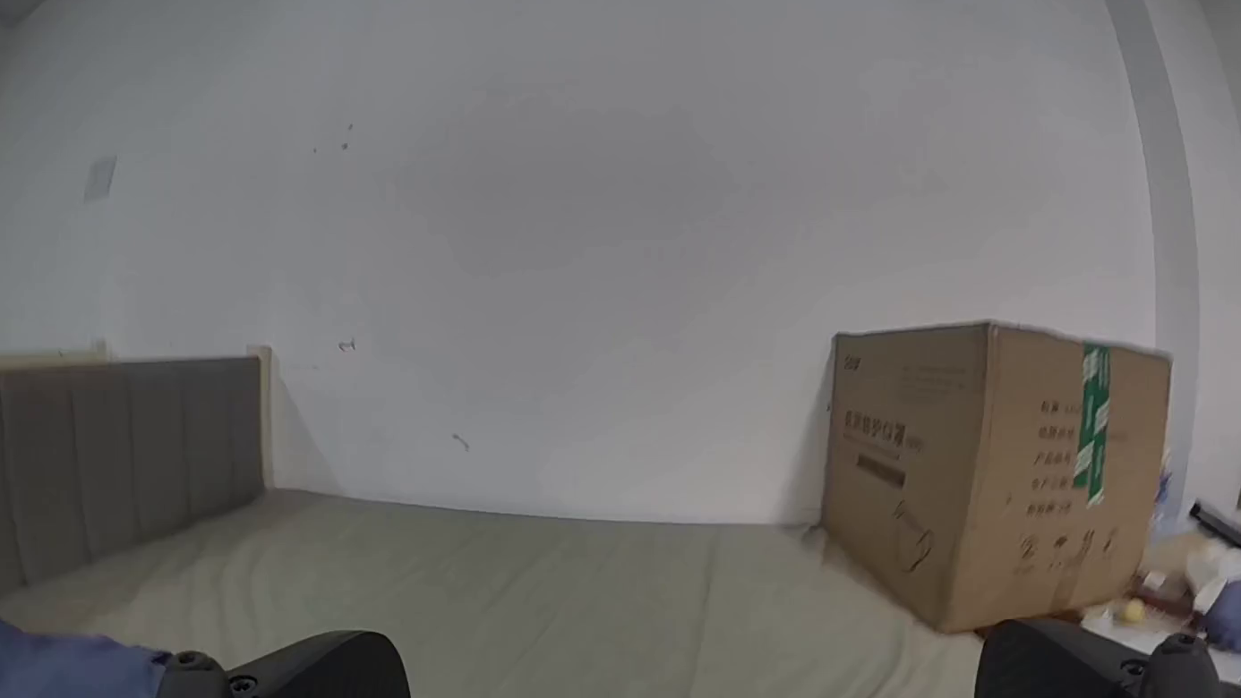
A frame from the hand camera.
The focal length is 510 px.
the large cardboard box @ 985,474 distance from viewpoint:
67.7cm
